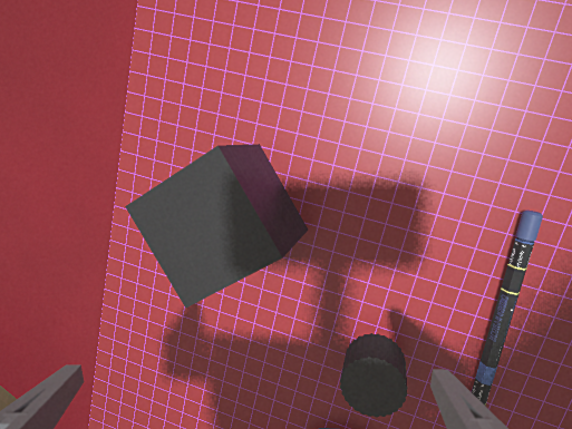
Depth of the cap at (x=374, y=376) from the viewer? 6.8 inches
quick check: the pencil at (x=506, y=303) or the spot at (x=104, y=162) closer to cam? the pencil at (x=506, y=303)
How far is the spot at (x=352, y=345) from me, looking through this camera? 7.5 inches
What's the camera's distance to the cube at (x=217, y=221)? 5.9 inches
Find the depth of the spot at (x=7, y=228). 9.6 inches
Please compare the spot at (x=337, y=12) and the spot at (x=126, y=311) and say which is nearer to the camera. the spot at (x=337, y=12)
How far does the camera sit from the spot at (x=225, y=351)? 8.6 inches
